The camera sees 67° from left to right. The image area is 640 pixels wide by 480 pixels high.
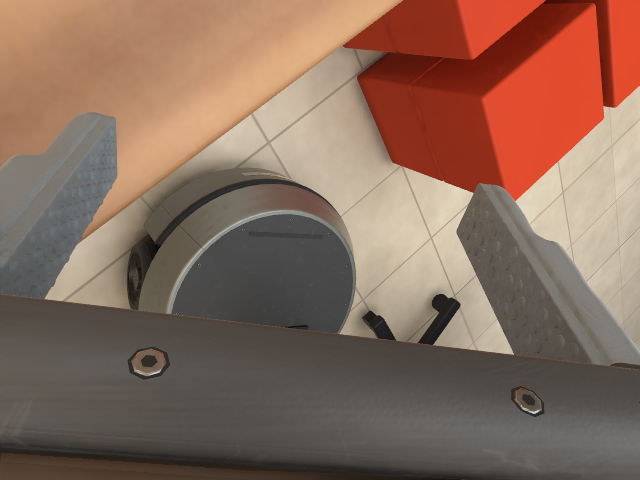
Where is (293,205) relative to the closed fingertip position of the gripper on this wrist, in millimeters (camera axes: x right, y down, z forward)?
(-52, -56, 899)

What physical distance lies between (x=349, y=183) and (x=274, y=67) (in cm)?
120.1

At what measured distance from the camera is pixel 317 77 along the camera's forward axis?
1237 mm

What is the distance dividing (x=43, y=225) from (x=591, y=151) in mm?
2299

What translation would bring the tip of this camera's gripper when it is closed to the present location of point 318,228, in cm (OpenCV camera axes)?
(0.2, -0.7, 94.1)

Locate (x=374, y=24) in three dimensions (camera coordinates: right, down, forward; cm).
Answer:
(12.1, -47.8, 106.9)

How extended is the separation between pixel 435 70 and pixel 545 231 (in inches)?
48.37

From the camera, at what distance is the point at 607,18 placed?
107.5 centimetres

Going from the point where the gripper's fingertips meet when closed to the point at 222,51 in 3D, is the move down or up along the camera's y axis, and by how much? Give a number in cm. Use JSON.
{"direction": "up", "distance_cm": 6.2}

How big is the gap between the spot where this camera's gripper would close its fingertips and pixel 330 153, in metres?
1.212

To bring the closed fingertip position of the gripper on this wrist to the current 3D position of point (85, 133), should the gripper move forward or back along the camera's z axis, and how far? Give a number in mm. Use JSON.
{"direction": "back", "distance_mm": 28}

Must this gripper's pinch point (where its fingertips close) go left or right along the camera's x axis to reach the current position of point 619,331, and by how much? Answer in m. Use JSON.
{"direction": "right", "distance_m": 0.071}

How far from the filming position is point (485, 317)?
2.065m

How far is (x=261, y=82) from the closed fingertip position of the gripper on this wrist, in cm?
9.2

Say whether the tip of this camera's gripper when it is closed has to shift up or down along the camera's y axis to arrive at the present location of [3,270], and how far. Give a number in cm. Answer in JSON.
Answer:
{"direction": "down", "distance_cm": 2.4}

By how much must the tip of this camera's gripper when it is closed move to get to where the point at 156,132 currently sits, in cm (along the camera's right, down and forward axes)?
(-6.5, -2.7, 5.5)

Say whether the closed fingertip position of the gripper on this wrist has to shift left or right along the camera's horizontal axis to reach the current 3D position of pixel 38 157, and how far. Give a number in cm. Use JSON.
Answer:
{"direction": "left", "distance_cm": 5.9}

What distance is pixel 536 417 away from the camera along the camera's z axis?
0.064 m

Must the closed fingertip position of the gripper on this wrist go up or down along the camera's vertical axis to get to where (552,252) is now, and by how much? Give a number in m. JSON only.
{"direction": "down", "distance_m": 0.022}

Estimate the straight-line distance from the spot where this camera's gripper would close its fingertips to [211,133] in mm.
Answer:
86
